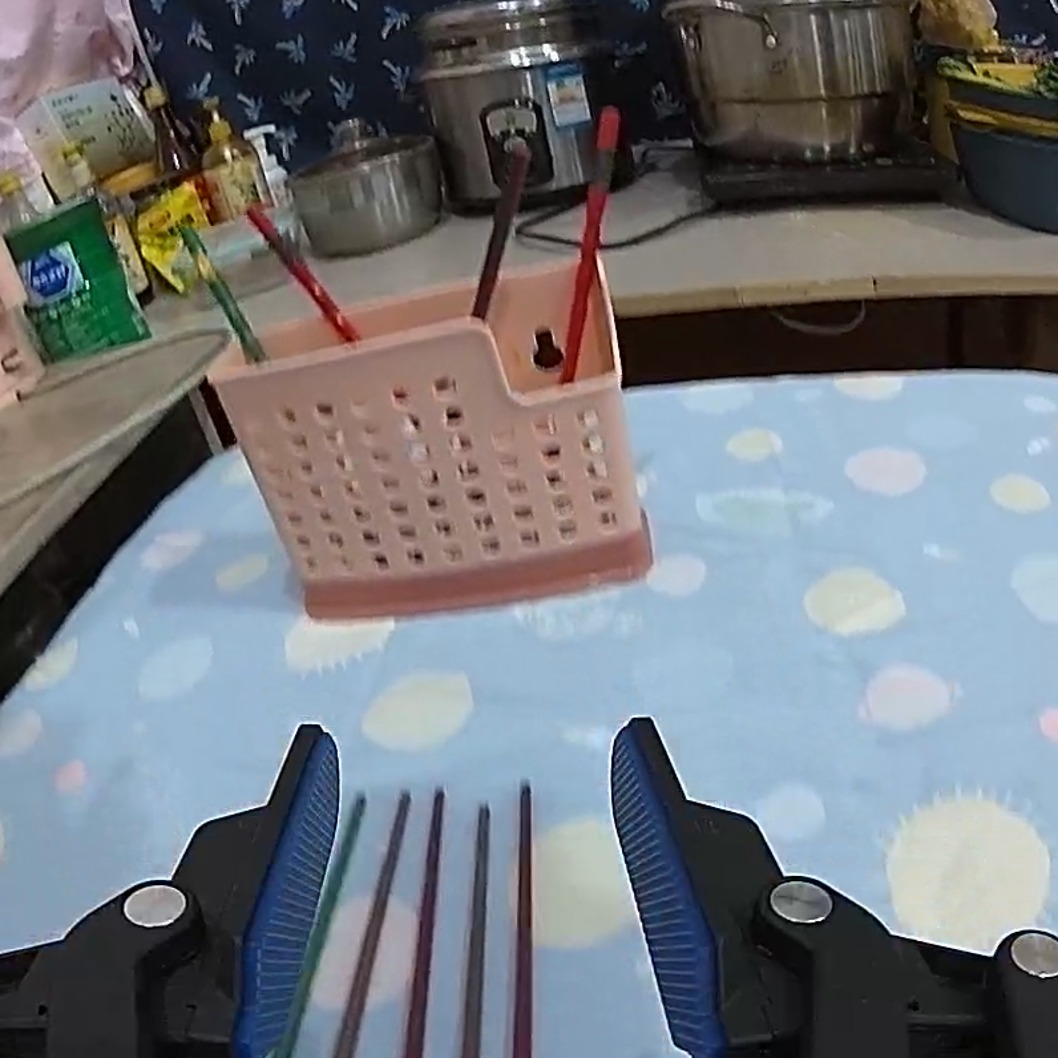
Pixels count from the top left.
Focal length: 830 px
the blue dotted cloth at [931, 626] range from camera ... 32.1 centimeters
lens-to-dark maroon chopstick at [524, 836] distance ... 29.6 centimeters
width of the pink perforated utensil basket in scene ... 18.0 centimeters
